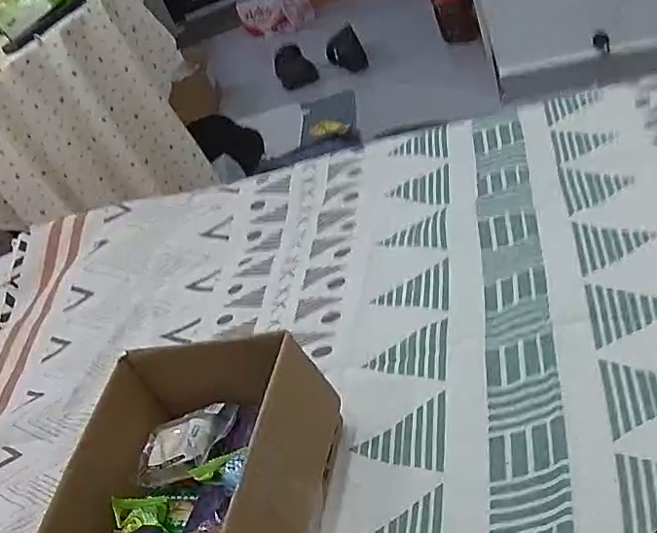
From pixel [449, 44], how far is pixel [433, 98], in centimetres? 33.8 cm.
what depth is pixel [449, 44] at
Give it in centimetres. 214.6 cm.
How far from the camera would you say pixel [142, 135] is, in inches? 46.7 in.
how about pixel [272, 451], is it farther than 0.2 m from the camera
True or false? True.
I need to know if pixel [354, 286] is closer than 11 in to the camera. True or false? False.
